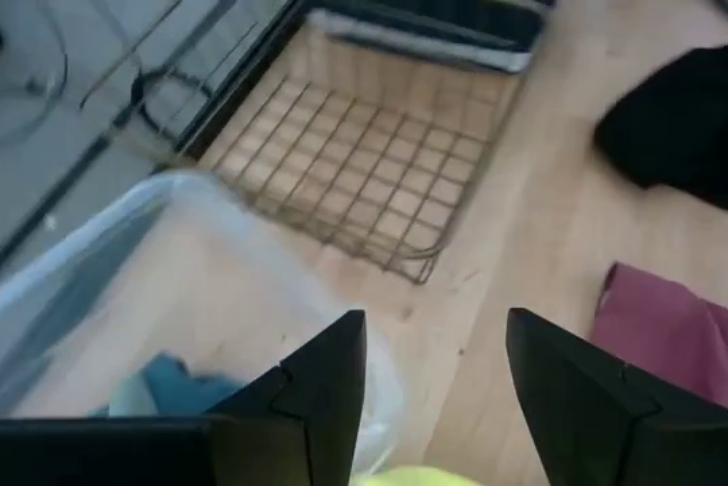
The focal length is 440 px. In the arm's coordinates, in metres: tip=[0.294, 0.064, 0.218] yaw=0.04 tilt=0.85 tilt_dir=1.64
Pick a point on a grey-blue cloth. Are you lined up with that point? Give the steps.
Grey-blue cloth: pixel (162, 386)
Where the gripper would land if lowered vertically: (422, 428)
Offset right in the picture ≈ -0.170 m
Offset up in the picture ≈ 0.022 m
Picture right, in the arm's axes = (cos(yaw), sin(yaw)) = (cos(0.04), sin(0.04)) = (0.999, 0.040)
Picture up, in the arm's axes = (-sin(yaw), cos(yaw)) = (-0.040, 0.999)
Move = offset right × picture right + offset up × picture up = -0.170 × (0.999, 0.040) + 0.022 × (-0.040, 0.999) = (-0.171, 0.015) m
Target = tip + move = (0.294, 0.064) + (-0.171, 0.015) = (0.123, 0.079) m
Length of the move = √((-0.171)² + 0.015²) = 0.172 m
Lined up (within 0.02 m)? 0.172 ≥ 0.02, so no
